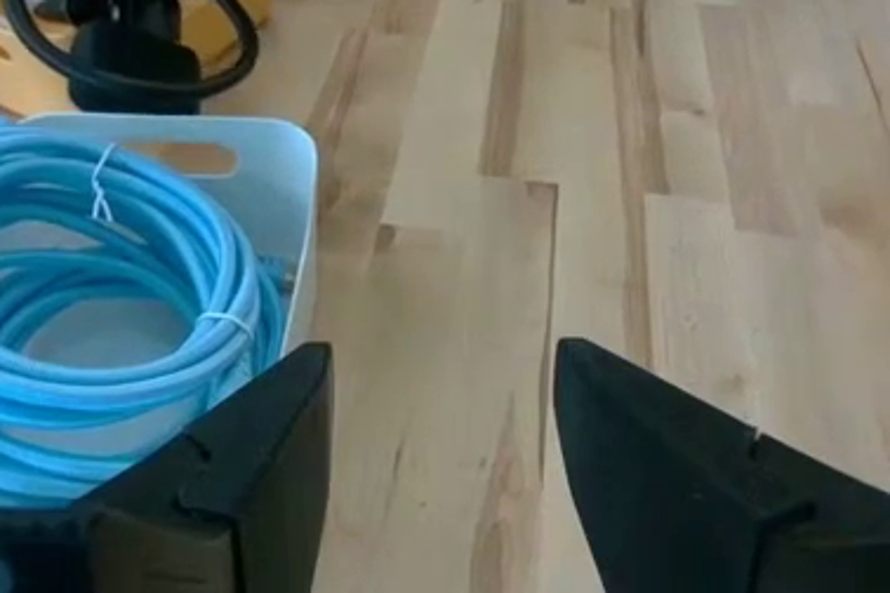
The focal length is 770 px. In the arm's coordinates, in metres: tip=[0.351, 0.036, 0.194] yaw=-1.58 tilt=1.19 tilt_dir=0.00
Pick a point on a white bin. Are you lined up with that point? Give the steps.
White bin: pixel (264, 191)
Going straight down, the gripper lands: below the image
Offset right in the image ≈ -0.062 m
Offset up in the image ≈ 0.195 m
Image right, in the arm's axes = (cos(yaw), sin(yaw)) = (cos(-1.58), sin(-1.58)) = (-0.009, -1.000)
Image up, in the arm's axes = (-sin(yaw), cos(yaw)) = (1.000, -0.009)
Move = offset right × image right + offset up × image up = -0.062 × (-0.009, -1.000) + 0.195 × (1.000, -0.009) = (0.196, 0.060) m
New position = tip + move = (0.351, 0.036) + (0.196, 0.060) = (0.547, 0.096) m
Distance to move = √(0.196² + 0.060²) = 0.205 m
Lined up (within 0.02 m)? 0.205 ≥ 0.02, so no
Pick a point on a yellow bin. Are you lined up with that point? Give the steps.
Yellow bin: pixel (8, 74)
Going straight down, the gripper lands: below the image
Offset right in the image ≈ -0.217 m
Offset up in the image ≈ 0.306 m
Image right, in the arm's axes = (cos(yaw), sin(yaw)) = (cos(-1.58), sin(-1.58)) = (-0.009, -1.000)
Image up, in the arm's axes = (-sin(yaw), cos(yaw)) = (1.000, -0.009)
Move = offset right × image right + offset up × image up = -0.217 × (-0.009, -1.000) + 0.306 × (1.000, -0.009) = (0.308, 0.214) m
New position = tip + move = (0.351, 0.036) + (0.308, 0.214) = (0.659, 0.250) m
Distance to move = √(0.308² + 0.214²) = 0.375 m
Lined up (within 0.02 m)? 0.375 ≥ 0.02, so no
